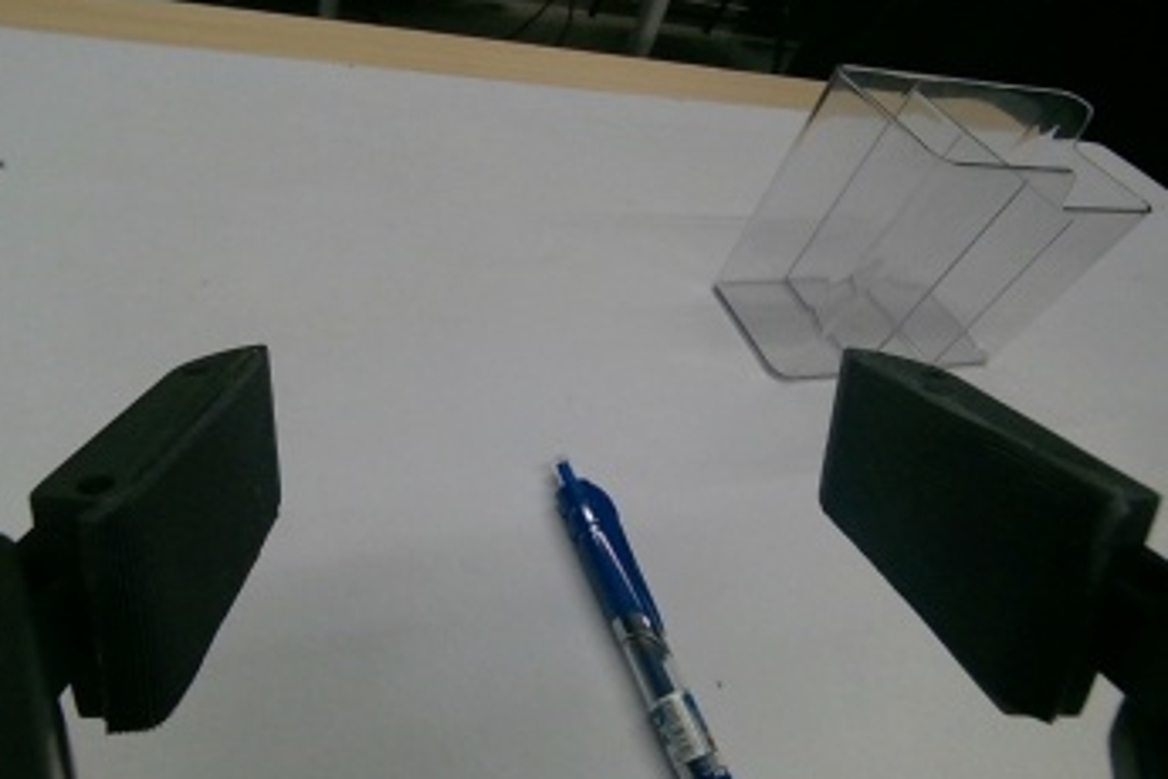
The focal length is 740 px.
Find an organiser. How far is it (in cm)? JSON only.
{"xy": [925, 221], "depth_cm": 23.8}
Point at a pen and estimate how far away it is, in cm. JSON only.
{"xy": [634, 628], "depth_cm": 19.8}
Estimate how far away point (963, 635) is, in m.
0.084
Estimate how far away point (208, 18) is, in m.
0.408
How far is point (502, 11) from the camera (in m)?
1.902
